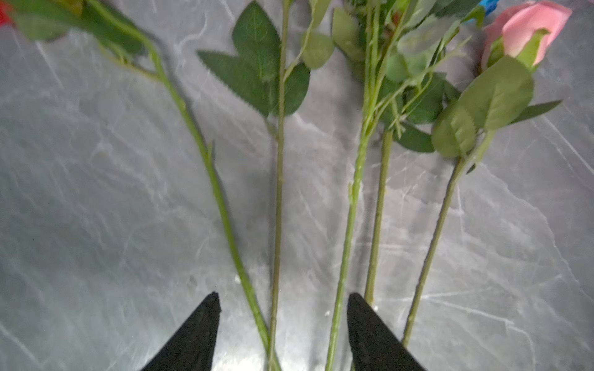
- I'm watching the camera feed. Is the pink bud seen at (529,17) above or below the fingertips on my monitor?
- above
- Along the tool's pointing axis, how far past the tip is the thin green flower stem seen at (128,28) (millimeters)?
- 112 mm
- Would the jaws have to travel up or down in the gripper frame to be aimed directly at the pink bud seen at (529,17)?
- up
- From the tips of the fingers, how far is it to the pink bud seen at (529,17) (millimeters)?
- 289 mm
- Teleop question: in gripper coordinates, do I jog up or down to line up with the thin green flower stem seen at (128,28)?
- up
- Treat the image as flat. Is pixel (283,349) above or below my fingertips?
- below
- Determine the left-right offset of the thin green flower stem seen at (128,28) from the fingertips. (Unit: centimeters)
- 10.4 cm to the left
